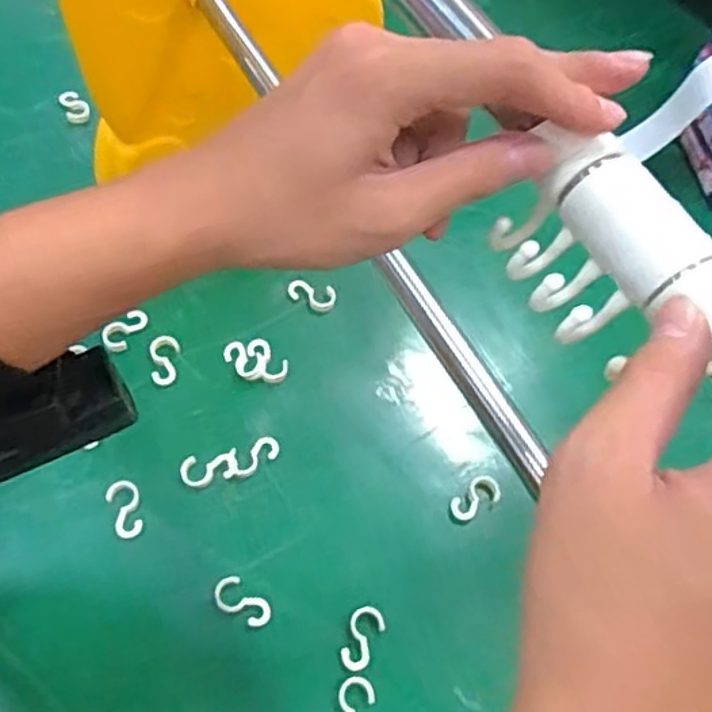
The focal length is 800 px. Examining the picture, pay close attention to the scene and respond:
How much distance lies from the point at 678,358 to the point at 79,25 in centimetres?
66.9

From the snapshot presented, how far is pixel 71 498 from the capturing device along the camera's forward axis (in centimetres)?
84.5

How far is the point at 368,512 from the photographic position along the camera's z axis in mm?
881

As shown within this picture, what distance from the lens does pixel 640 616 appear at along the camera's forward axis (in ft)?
0.627

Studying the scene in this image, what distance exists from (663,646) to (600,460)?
4.3 centimetres

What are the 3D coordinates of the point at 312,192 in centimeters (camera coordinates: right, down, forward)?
(-1.5, -5.3, 25.8)

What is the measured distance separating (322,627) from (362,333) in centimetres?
33.5

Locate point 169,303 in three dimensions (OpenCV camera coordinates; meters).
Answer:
(-0.229, -0.065, 0.973)

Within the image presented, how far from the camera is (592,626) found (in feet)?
0.641

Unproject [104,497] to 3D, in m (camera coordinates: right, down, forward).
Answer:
(-0.267, 0.149, 0.850)

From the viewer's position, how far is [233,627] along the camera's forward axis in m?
0.814

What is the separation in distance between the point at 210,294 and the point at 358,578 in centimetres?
38.3

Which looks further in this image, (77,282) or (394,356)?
(394,356)

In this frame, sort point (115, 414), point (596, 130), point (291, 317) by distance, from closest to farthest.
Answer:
1. point (596, 130)
2. point (115, 414)
3. point (291, 317)

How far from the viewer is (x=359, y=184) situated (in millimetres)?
256

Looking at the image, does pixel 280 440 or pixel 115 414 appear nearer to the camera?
pixel 115 414

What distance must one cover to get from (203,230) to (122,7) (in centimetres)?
53.7

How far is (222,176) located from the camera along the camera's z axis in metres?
0.267

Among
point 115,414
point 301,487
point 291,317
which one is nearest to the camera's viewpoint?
point 115,414

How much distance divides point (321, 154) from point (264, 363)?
702 mm

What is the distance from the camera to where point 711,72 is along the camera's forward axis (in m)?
1.048

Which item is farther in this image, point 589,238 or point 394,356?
point 394,356

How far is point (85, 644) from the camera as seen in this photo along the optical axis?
792 millimetres
